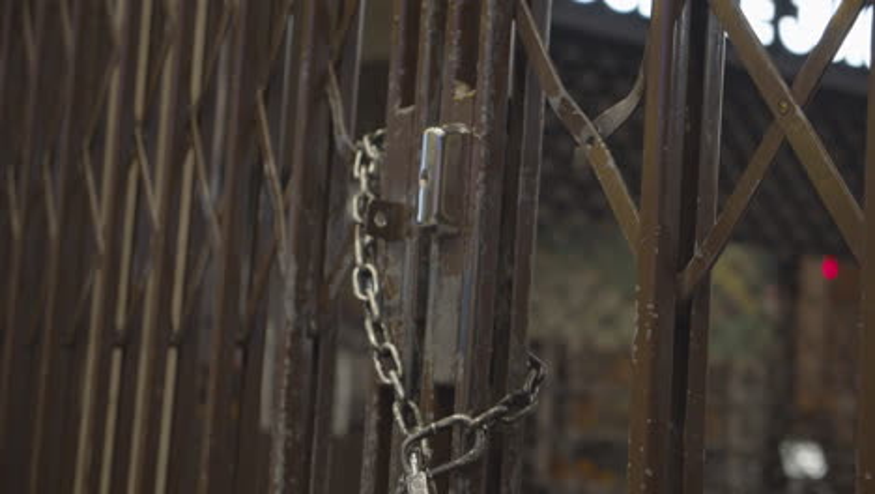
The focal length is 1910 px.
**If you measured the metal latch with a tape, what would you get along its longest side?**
Roughly 0.09 m

